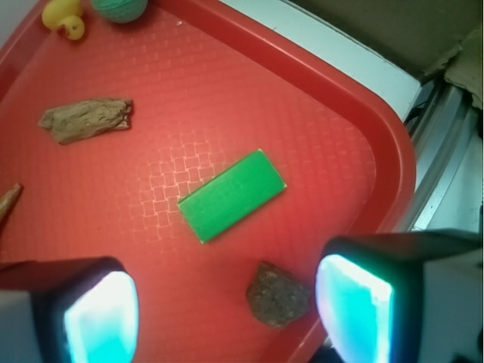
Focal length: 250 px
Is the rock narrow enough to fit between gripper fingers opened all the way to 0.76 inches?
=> no
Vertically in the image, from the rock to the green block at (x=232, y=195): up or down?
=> up
